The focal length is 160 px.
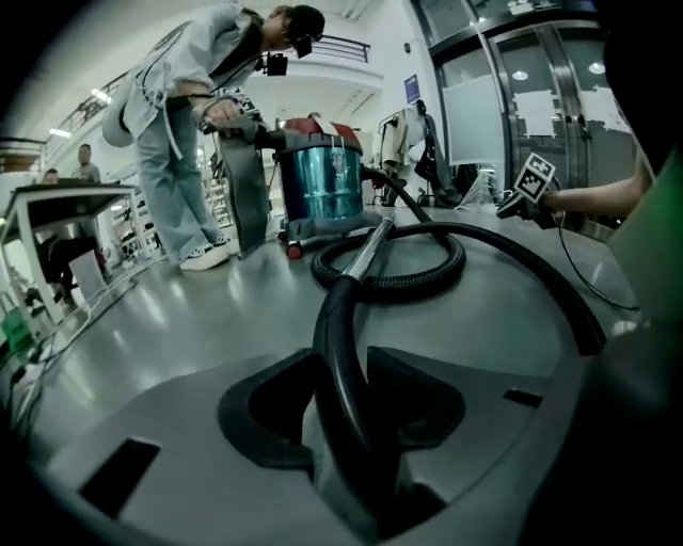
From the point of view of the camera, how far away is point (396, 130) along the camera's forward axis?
1.768 m

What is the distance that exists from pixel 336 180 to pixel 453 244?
38.1cm

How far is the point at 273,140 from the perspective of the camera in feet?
1.245

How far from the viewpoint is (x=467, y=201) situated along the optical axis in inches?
60.33

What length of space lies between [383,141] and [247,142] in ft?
8.297

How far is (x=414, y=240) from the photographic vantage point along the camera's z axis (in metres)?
0.520

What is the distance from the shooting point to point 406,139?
5.605 ft

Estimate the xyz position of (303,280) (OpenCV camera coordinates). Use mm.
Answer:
(-79, 19, 348)

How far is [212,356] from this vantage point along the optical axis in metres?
0.173

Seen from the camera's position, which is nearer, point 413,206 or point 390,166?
point 413,206

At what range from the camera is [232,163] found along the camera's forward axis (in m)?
0.299

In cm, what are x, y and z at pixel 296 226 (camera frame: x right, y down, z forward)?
(-13.1, -13.7, 46.8)

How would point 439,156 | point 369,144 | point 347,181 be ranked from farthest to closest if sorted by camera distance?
point 369,144, point 439,156, point 347,181

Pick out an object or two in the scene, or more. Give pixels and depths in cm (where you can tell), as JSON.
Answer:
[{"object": "teal canister vacuum", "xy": [320, 180], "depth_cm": 44.6}, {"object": "standing person", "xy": [181, 138]}]

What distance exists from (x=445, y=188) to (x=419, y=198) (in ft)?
1.182

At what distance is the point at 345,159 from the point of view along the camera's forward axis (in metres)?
0.443

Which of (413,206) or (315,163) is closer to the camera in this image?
(315,163)

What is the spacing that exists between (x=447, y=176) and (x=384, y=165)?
954 millimetres
